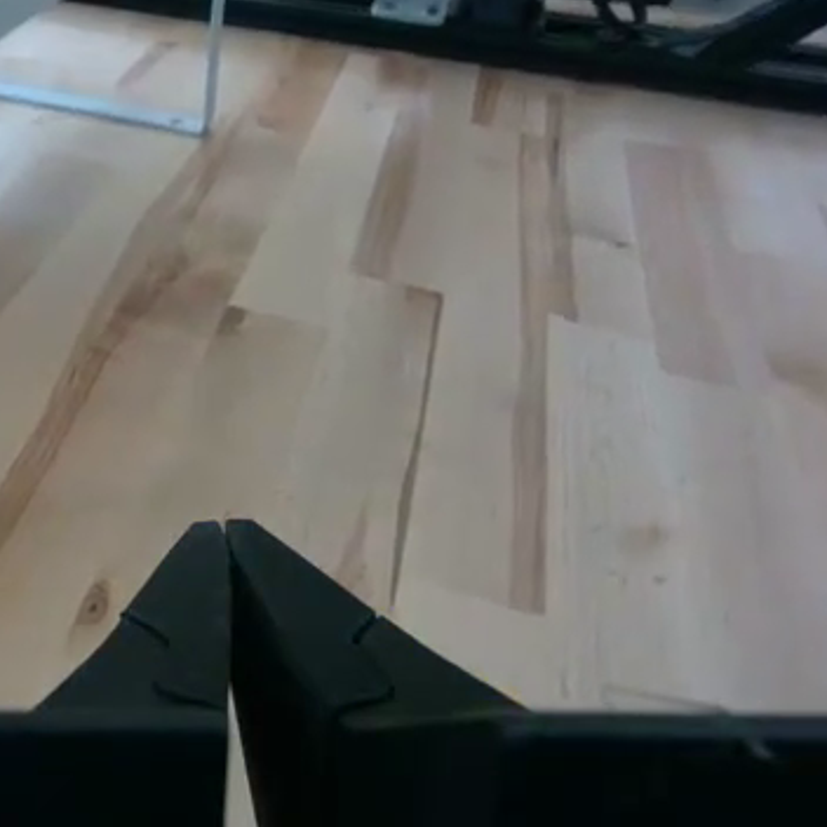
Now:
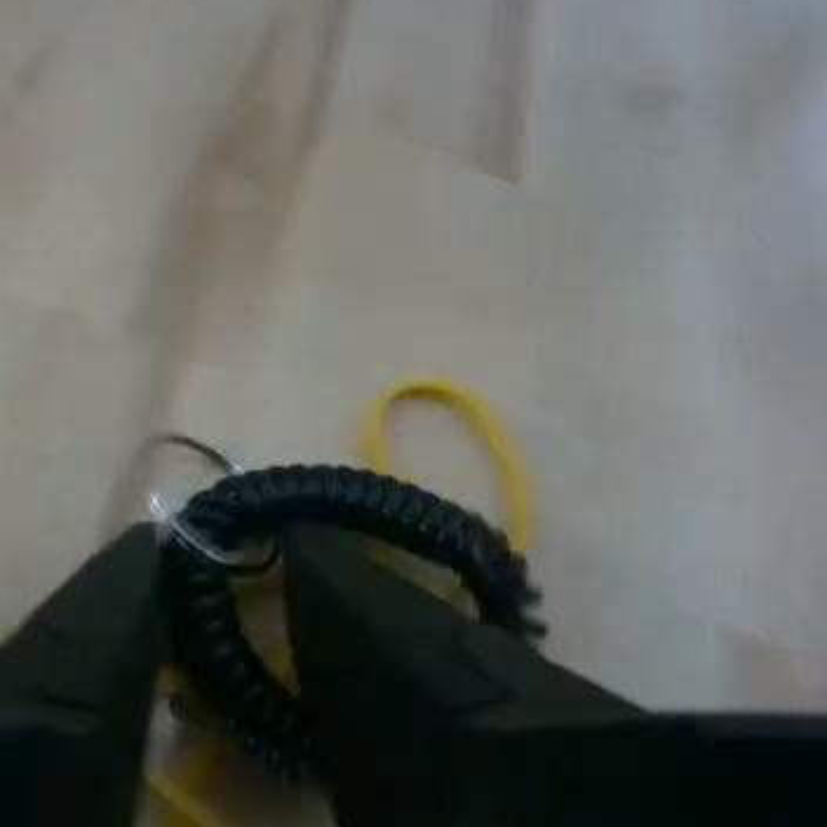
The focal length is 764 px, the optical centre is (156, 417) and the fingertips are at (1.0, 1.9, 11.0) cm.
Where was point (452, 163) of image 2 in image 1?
[493, 602]
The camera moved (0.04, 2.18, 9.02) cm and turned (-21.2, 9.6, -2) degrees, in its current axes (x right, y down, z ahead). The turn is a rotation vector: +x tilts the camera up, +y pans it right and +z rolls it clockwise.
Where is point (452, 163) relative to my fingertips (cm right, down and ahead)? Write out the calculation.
Same point in image 1: (493, 602)
Lens distortion: small
Corrected for the turn = (493, 602) rotated by (21.2, -9.6, 2) degrees = (342, 321)
Parallax in y = 321 − 163 = 158 px
Pixels from centre = 321 − 417 = -96 px
Depth = (focal length × move down − pixels from centre × move ahead) / parallax = (764 × 2.18 − (-96) × 9.02) / 158 = (1665.52 − (-865.92)) / 158 = 2531.44 / 158 = 16.0 cm
Right of the camera = (x − centre x) × depth / focal length = (452 − 156) × 16.0 / 764 = 6.2 cm
Down from the camera = (y − centre y) × depth / focal length = (163 − 417) × 16.0 / 764 = -5.3 cm
From the fingertips = (right, down, depth) − fingertips = (6.2, -5.3, 16.0) − (1.0, 1.9, 11.0) = (5.2, -7.2, 5.0) cm
Between the fingers? no
